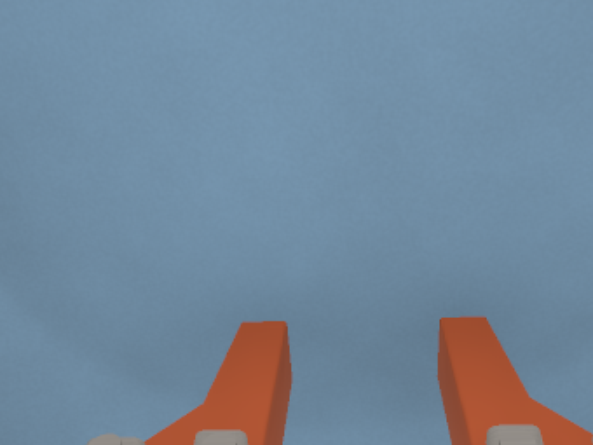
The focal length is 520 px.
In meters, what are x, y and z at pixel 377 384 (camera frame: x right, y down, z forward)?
(0.017, 0.034, 0.111)

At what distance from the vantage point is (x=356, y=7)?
79mm

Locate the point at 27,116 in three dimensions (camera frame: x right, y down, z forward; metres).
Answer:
(-0.047, -0.019, 0.095)

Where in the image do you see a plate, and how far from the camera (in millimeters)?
[340, 157], 90 millimeters

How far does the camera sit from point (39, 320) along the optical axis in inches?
4.51

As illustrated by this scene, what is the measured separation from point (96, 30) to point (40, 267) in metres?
0.049

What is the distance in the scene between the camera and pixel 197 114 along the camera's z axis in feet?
0.297

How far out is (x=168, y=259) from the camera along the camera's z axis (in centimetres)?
10.4

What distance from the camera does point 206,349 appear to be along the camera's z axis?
0.113m

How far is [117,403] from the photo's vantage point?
0.120m

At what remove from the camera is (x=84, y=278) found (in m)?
0.108

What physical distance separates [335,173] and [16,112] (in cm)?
5.7

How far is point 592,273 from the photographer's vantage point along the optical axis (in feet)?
0.308
